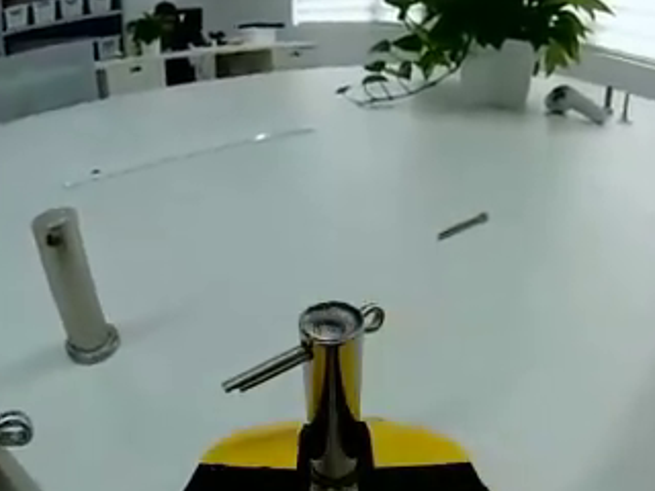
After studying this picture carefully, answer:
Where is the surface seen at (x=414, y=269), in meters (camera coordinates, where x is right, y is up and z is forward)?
(0.047, -0.013, 0.232)

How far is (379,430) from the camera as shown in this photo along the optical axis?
0.10 m

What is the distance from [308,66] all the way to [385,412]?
3320 mm

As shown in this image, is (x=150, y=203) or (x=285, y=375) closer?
(x=285, y=375)

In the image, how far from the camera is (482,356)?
170 mm

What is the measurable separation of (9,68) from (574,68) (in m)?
2.42

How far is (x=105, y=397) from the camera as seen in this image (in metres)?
0.14

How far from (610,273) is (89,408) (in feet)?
0.93

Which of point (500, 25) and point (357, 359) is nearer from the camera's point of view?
point (357, 359)

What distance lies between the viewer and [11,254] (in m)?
0.24

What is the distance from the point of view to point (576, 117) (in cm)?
69.6

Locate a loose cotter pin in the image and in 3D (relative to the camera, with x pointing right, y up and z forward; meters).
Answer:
(463, 228), at (0.090, 0.011, 0.275)

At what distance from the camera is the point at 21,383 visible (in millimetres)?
143

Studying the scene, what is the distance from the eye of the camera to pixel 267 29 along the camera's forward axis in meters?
3.44

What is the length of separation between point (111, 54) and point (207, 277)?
5.17 m

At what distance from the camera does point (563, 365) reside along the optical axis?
161 millimetres

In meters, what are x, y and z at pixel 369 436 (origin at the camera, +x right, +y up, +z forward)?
(0.010, -0.046, 0.097)

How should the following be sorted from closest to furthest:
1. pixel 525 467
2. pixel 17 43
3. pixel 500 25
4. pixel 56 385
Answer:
pixel 525 467 → pixel 56 385 → pixel 500 25 → pixel 17 43

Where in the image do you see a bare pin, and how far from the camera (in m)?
[72, 281], 0.147 m
